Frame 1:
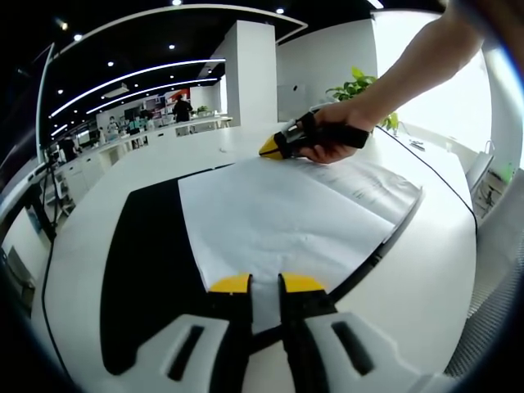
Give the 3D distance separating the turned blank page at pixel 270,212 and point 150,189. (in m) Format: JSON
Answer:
{"result_m": 0.238}
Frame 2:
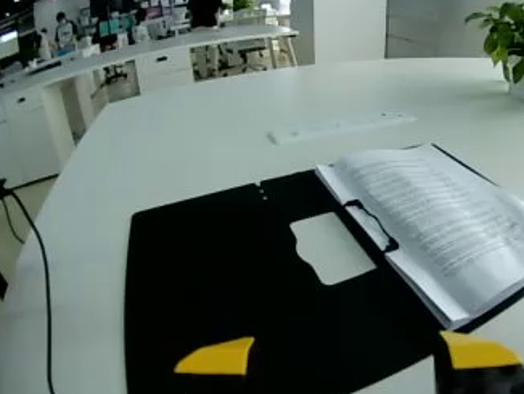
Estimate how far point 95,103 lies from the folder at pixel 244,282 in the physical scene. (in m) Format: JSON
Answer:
{"result_m": 3.088}
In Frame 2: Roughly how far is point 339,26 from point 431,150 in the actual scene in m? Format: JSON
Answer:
{"result_m": 2.599}
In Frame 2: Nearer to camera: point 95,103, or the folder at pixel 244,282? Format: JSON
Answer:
{"result": "folder at pixel 244,282"}
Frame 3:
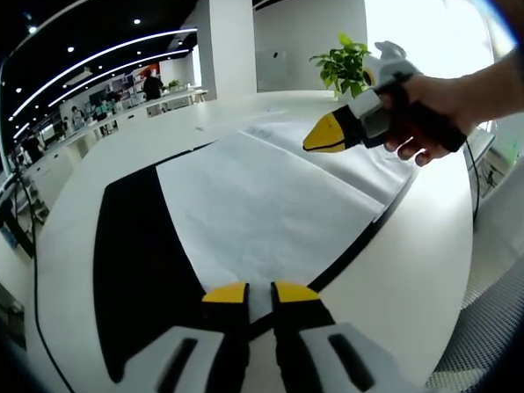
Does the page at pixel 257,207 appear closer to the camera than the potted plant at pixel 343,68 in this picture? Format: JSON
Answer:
{"result": true}
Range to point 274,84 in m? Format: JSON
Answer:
{"result_m": 3.017}
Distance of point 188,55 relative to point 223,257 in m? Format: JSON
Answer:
{"result_m": 7.219}
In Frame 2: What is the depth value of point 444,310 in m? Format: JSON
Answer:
{"result_m": 0.237}
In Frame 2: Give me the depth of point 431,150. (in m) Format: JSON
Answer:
{"result_m": 0.444}
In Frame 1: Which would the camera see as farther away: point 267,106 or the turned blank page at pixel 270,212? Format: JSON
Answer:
{"result": "point 267,106"}
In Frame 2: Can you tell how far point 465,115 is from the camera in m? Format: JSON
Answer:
{"result_m": 0.571}
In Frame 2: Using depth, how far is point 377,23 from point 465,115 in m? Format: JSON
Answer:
{"result_m": 2.546}
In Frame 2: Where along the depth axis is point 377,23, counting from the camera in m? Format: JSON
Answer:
{"result_m": 2.622}
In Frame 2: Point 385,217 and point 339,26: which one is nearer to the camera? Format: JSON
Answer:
{"result": "point 385,217"}
